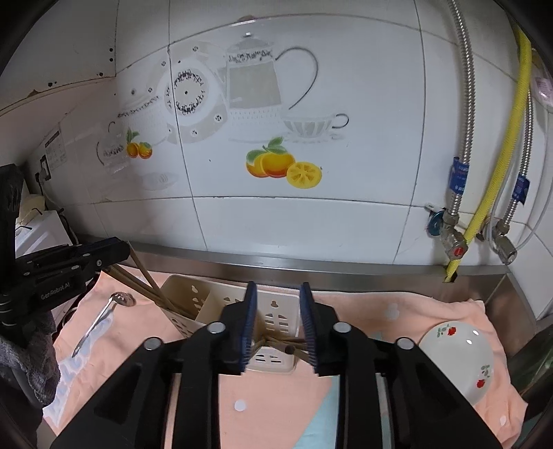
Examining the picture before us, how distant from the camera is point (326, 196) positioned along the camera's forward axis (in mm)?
276

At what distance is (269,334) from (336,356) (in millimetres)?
269

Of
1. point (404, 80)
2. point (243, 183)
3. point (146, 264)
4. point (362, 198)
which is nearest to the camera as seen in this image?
point (404, 80)

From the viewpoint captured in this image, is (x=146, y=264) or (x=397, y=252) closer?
(x=397, y=252)

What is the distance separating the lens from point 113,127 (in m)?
0.26

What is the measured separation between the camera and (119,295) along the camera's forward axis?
38.5 centimetres

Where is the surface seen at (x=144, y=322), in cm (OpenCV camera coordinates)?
(-27.9, 18.5, 36.2)

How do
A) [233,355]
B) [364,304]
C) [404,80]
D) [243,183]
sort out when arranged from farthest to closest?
[364,304], [243,183], [404,80], [233,355]

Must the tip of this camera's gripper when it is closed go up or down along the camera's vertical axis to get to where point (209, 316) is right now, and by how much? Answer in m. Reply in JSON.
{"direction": "down", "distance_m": 0.083}

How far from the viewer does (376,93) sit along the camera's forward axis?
18.5 cm

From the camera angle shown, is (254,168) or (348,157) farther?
(254,168)

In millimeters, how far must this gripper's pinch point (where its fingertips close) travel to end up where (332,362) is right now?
65

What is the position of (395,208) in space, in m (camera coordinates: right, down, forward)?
(0.167, -0.037, 0.263)

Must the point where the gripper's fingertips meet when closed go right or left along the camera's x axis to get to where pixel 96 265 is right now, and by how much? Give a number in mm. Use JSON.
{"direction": "left", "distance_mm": 153}

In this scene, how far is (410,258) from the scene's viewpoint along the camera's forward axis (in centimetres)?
30.3

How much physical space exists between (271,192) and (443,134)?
254 mm

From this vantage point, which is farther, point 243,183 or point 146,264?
point 146,264

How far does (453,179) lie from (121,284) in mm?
710

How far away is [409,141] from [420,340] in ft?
1.08

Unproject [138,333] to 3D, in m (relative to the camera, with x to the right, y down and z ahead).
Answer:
(-0.284, 0.203, 0.339)

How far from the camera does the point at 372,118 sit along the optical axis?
0.20m

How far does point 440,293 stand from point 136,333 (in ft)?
1.98

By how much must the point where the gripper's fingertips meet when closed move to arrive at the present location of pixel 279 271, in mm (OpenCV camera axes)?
(5, 22, 208)

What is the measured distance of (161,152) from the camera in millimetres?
281

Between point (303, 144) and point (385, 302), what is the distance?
28.7cm

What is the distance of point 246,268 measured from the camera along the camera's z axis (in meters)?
0.35

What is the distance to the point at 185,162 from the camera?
28.5cm
